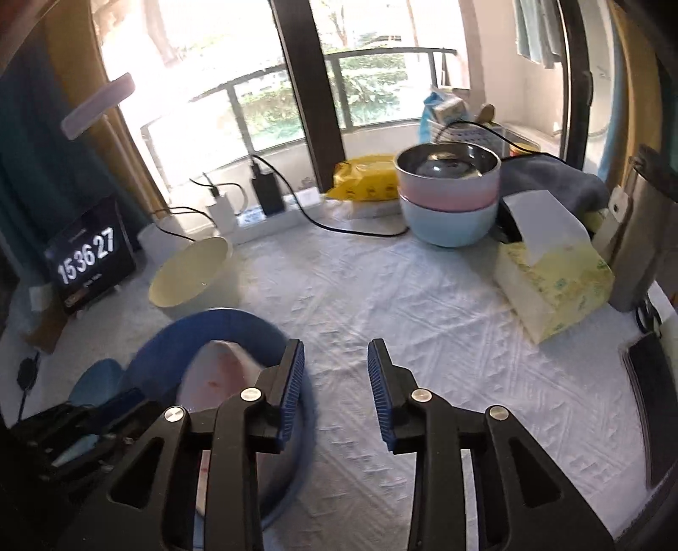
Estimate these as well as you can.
Depth order question: does the spot at (321, 480) come after the spot at (154, 132) going away from the camera? Yes or no? -> no
i need the depth for the spot at (224, 250)
(Unit: millimetres) Answer in a sentence. -> The camera is 296 mm from the spot at (224, 250).
Along the viewing direction, how far away is the spot at (199, 160) in millimetres? Answer in a sentence. -> The camera is 1663 mm from the spot at (199, 160).
